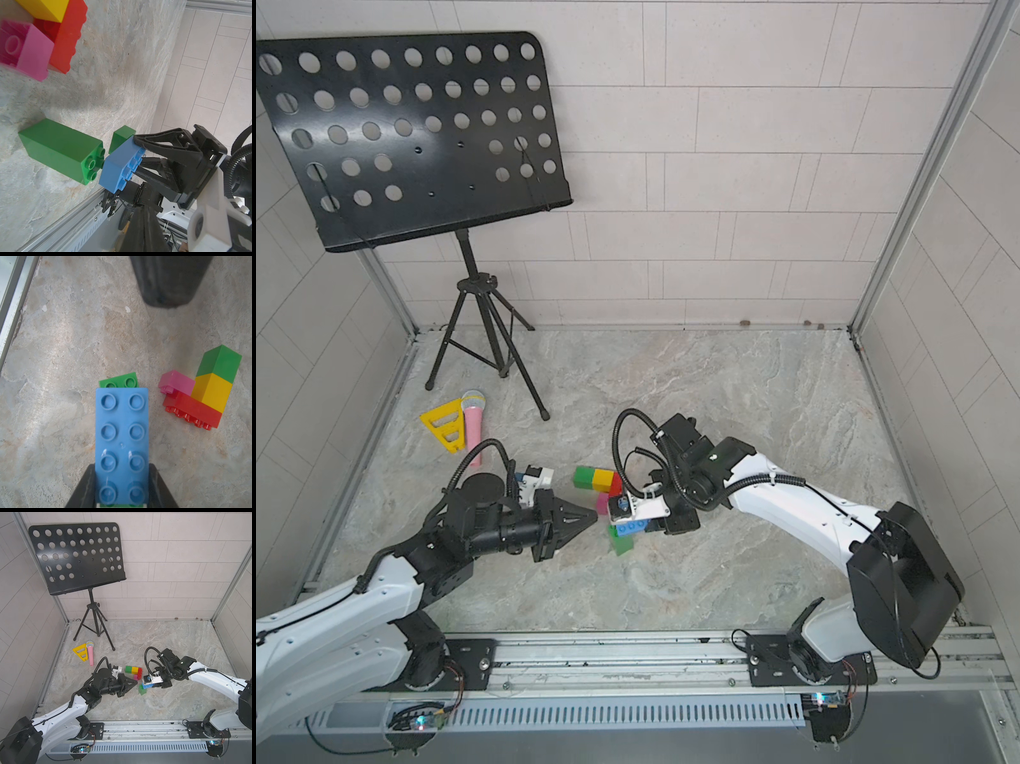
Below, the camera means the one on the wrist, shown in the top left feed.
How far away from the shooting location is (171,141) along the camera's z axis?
18.7cm

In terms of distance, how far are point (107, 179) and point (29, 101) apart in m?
0.101

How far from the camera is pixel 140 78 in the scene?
36.8cm

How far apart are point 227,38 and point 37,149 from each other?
0.788 meters

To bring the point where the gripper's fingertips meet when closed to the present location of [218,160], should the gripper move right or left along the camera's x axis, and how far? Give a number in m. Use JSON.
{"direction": "right", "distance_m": 0.093}

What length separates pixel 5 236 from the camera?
16.6 cm

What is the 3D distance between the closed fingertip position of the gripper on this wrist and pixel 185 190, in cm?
9.3

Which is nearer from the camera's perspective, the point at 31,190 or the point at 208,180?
the point at 208,180

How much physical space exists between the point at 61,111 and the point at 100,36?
0.109 m

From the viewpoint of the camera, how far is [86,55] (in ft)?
0.635

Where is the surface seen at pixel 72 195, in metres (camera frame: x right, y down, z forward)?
(-0.090, 0.113, 0.257)

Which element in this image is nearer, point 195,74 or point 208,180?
point 208,180

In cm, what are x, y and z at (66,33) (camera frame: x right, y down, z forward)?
(-4.9, -7.4, 13.2)

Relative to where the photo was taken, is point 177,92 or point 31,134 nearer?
point 31,134

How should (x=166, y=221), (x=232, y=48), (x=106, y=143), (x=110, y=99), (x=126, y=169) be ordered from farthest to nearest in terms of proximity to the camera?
(x=232, y=48) > (x=166, y=221) > (x=106, y=143) > (x=110, y=99) > (x=126, y=169)

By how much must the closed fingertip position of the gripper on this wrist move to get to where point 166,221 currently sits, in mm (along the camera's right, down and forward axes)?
(121, 237, 341)

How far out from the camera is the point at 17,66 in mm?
108

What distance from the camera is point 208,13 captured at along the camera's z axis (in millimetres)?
605

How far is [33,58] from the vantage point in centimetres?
11.4

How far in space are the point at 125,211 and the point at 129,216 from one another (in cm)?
7.2

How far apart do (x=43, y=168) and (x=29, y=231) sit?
82mm

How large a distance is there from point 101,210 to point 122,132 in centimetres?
29.2

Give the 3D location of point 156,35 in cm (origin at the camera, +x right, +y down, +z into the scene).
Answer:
(8.4, -22.8, 38.5)

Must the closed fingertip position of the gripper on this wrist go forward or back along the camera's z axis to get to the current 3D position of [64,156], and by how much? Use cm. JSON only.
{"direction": "forward", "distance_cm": 3.8}

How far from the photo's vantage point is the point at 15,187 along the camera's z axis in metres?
0.161

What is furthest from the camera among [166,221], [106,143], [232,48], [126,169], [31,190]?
[232,48]

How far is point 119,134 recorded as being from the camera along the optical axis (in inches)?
7.00
